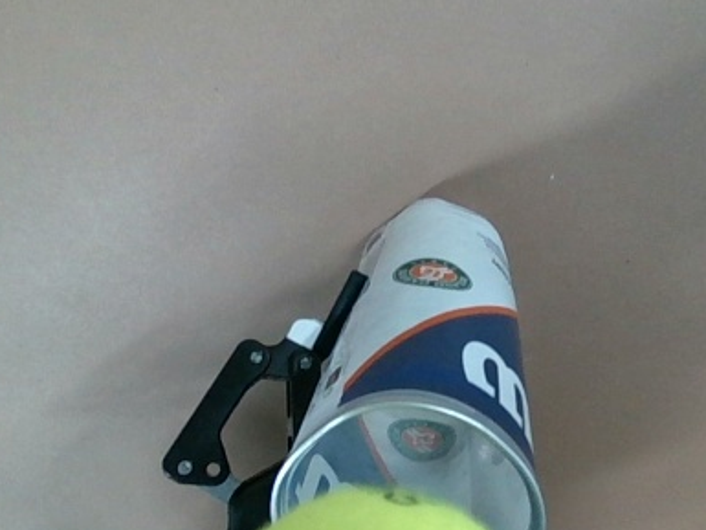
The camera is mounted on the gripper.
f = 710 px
* **3D dist the spot at pixel (x=268, y=358) to the can seen at (x=428, y=400):** 4 inches
* **the spot at pixel (x=486, y=411) distance from lens:** 7 inches
* **the spot at pixel (x=615, y=109) range from camera:** 13 inches
